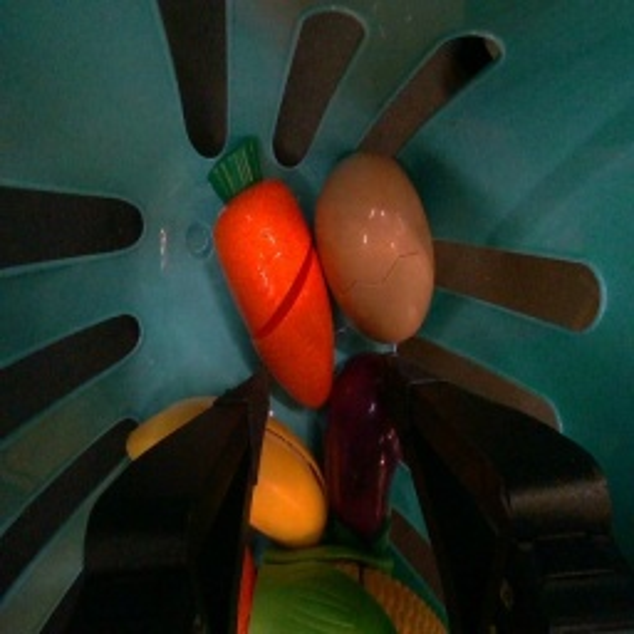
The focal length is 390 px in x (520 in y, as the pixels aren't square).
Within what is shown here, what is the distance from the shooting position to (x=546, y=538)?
0.071m

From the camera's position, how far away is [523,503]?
7.1 centimetres

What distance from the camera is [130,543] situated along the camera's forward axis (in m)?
0.069

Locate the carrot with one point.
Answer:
(281,286)

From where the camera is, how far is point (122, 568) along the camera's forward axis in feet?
0.225

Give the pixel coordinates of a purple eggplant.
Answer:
(365, 449)

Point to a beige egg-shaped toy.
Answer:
(375,241)

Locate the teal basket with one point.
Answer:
(102, 152)

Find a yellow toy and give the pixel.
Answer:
(288, 484)
